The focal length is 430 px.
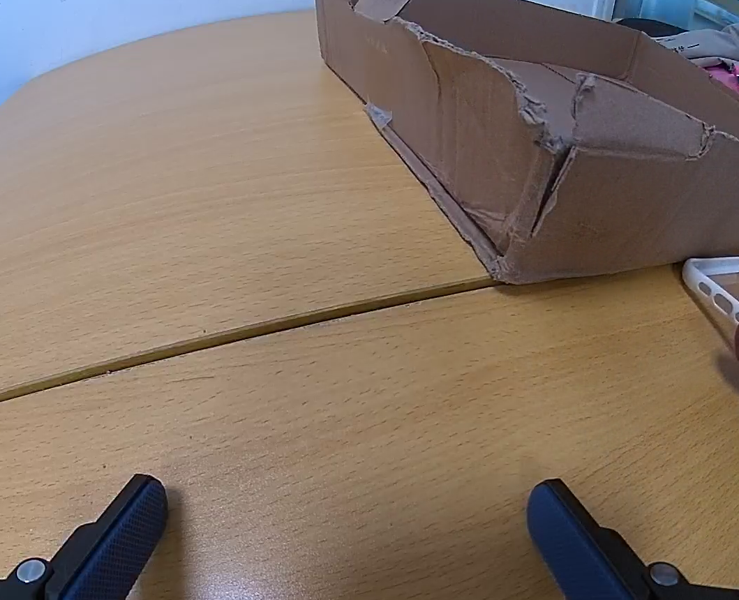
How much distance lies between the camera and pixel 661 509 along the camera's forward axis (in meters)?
0.101

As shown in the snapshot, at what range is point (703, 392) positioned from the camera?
0.132 metres

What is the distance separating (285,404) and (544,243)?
100mm

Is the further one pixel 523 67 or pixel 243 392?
pixel 523 67

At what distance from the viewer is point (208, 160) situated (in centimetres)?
22.3

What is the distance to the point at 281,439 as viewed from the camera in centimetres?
11.5

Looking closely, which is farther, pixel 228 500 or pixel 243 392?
pixel 243 392

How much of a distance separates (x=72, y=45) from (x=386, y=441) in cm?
88.4

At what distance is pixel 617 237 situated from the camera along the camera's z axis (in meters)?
0.143

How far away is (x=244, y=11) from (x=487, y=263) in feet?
2.565

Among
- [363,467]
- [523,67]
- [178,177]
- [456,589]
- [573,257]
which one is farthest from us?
[523,67]

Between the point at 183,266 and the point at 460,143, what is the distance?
11.9 centimetres

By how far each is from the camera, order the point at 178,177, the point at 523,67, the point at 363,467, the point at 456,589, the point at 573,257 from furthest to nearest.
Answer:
the point at 523,67 > the point at 178,177 > the point at 573,257 > the point at 363,467 > the point at 456,589

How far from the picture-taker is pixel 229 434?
0.115m

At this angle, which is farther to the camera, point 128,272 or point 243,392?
point 128,272

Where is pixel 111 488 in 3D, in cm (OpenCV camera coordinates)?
(-7.5, 5.3, 9.9)

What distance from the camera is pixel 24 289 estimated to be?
0.497 ft

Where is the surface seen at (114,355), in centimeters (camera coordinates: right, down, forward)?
(-8.9, 1.7, 13.1)

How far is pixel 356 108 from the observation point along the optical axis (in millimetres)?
277

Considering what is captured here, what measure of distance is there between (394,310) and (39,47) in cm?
87.7

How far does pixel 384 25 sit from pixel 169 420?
202 millimetres

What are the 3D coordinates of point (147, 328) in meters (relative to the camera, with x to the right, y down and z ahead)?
(-0.079, 0.008, 0.139)

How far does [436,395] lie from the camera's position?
0.128 m
